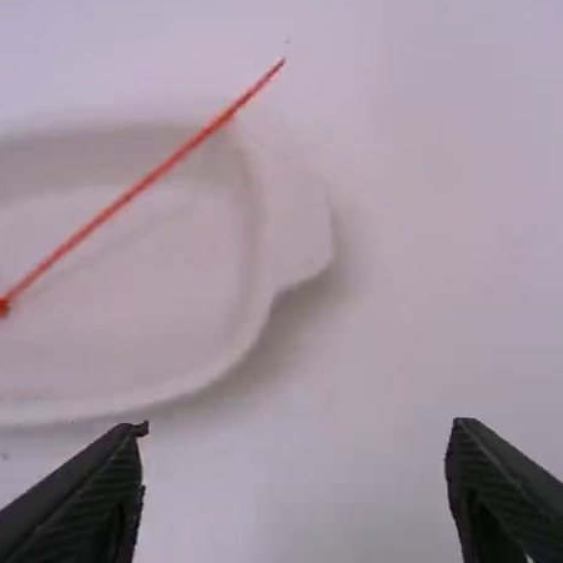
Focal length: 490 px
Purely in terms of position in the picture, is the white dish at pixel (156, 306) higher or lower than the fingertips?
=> Higher.
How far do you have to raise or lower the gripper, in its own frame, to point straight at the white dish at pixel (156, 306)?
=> Down: 4.3cm.
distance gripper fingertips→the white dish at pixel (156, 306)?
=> 14.9cm.
